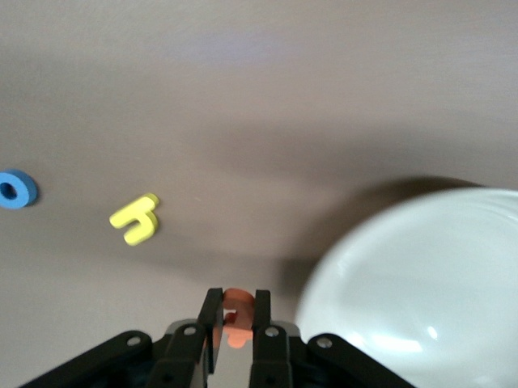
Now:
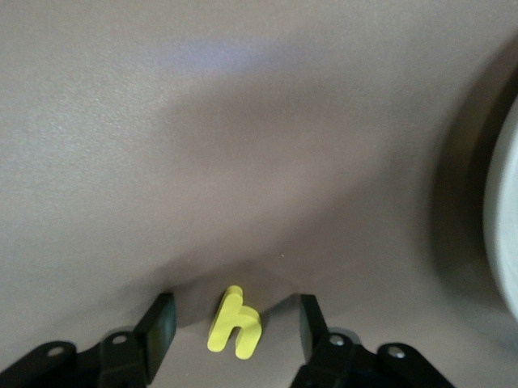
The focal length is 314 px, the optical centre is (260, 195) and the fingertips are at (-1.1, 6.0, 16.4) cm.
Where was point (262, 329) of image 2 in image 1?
[155, 232]
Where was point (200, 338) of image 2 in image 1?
[107, 211]
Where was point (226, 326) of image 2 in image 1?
[130, 215]
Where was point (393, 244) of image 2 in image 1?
[268, 240]
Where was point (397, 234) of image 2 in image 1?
[275, 236]
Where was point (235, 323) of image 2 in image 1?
[137, 217]
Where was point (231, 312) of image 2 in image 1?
[140, 208]
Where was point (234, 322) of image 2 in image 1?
[137, 215]
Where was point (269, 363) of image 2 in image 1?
[145, 257]
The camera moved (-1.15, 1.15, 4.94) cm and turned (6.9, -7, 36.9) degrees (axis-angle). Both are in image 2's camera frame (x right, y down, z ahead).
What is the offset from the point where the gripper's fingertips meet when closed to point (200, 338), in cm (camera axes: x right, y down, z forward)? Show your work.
Match in image 1: (107, 211)
Lens distortion: small
With the camera's turn undone = (107, 211) rotated by (-6.9, 7, -36.9) degrees = (196, 321)
Disparity in y = 321 - 338 = -17 px
Pixels from centre = 321 - 195 = 126 px
Depth = (focal length * move down - pixels from centre * move ahead) / disparity = (314 * 1.15 - 126 * 4.94) / (-17) = (361.1 - 622.44) / (-17) = -261.34 / (-17) = 15.4 cm
Right of the camera = (x - centre x) * depth / focal length = (200 - 260) * 15.4 / 314 = -2.9 cm
Down from the camera = (y - centre y) * depth / focal length = (338 - 195) * 15.4 / 314 = 7.0 cm
Offset = (right, down, depth) - fingertips = (-2.9, 7.0, 15.4) - (-1.1, 6.0, 16.4) = (-1.8, 1.0, -1.0) cm
Between the fingers? yes
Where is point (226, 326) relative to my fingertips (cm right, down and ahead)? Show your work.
Match in image 1: (130, 215)
Lens distortion: small
With the camera's turn undone = (130, 215) rotated by (-6.9, 7, -36.9) degrees = (216, 312)
Disparity in y = 312 - 326 = -14 px
Pixels from centre = 312 - 195 = 117 px
Depth = (focal length * move down - pixels from centre * move ahead) / disparity = (314 * 1.15 - 117 * 4.94) / (-14) = (361.1 - 577.98) / (-14) = -216.88 / (-14) = 15.5 cm
Right of the camera = (x - centre x) * depth / focal length = (226 - 260) * 15.5 / 314 = -1.7 cm
Down from the camera = (y - centre y) * depth / focal length = (326 - 195) * 15.5 / 314 = 6.5 cm
Offset = (right, down, depth) - fingertips = (-1.7, 6.5, 15.5) - (-1.1, 6.0, 16.4) = (-0.6, 0.5, -0.9) cm
Between the fingers? yes
